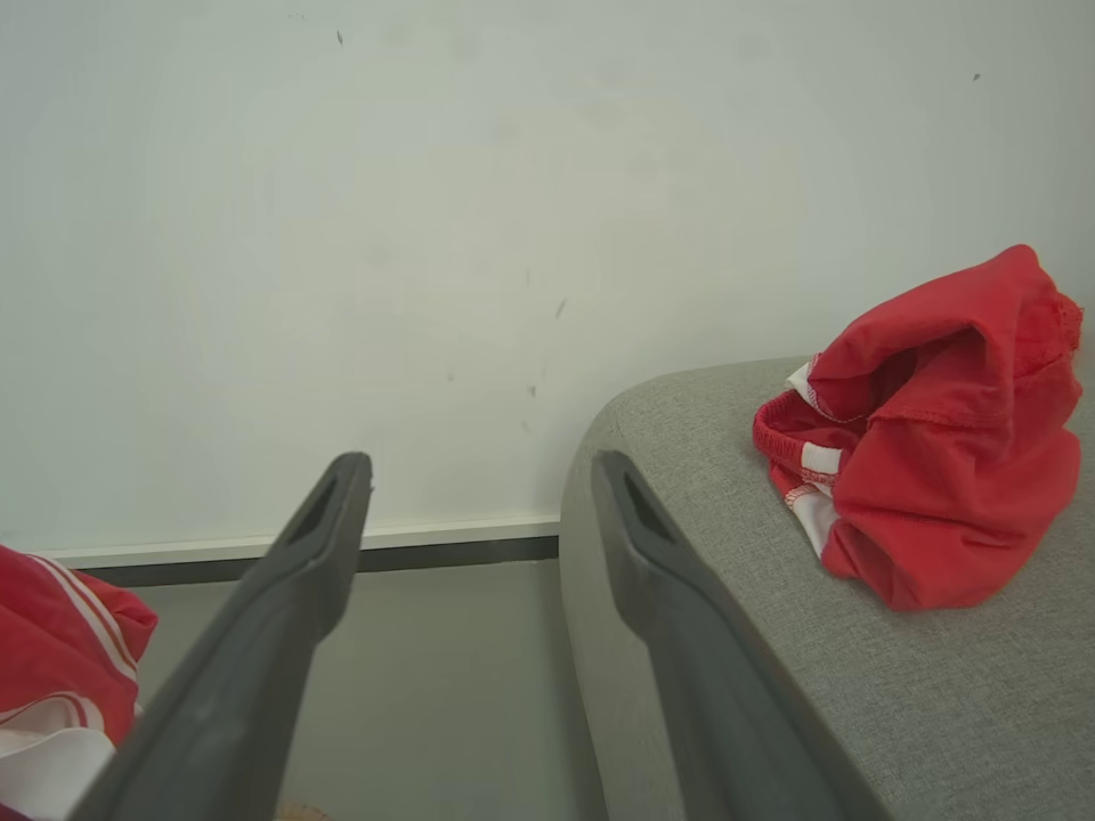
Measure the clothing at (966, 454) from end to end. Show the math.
True size ≈ 12.5 cm
Edges: (856, 321), (1038, 542)
Size in the image = √((1038 - 856)² + (542 - 321)²) = 286 px
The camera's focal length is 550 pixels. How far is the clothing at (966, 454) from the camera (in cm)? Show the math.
Depth = focal length · true size / size in the image = 550 · 12.5 / 286 = 24.0 cm
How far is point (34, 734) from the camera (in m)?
0.21
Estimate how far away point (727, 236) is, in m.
0.53
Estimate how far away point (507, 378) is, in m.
0.59
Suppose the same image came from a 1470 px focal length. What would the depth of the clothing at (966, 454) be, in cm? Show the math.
Depth = focal length · true size / size in the image = 1470 · 12.5 / 286 = 64.2 cm
